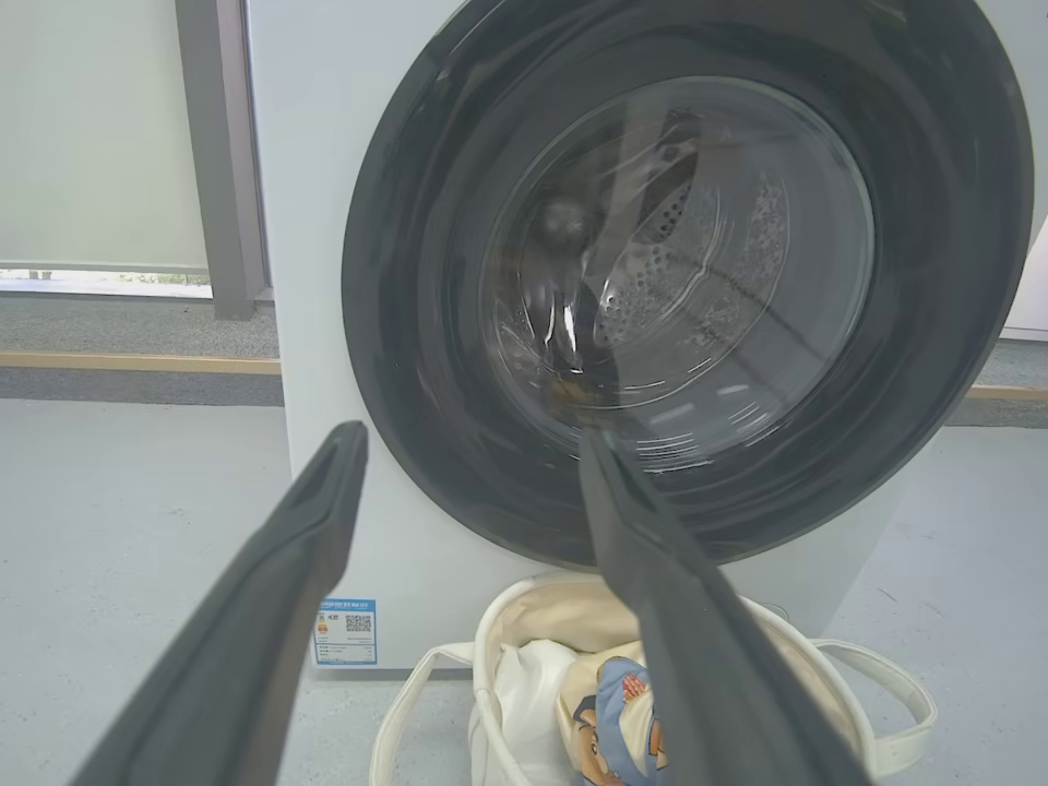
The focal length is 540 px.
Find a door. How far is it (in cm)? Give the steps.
Pixel: (404, 326)
Endpoints: (342, 283), (1017, 283)
Size in pixels = 1017 - 342 = 675 px
Real size ≈ 47.0 cm
Depth = focal length · real size / size in pixels = 540 · 47.0 / 675 = 37.6 cm
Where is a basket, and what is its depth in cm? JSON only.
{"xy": [825, 673], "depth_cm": 43.2}
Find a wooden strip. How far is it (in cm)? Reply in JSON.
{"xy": [9, 359], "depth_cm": 109.1}
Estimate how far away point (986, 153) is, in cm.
32.5
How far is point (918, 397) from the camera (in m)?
0.410
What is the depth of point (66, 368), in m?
1.131
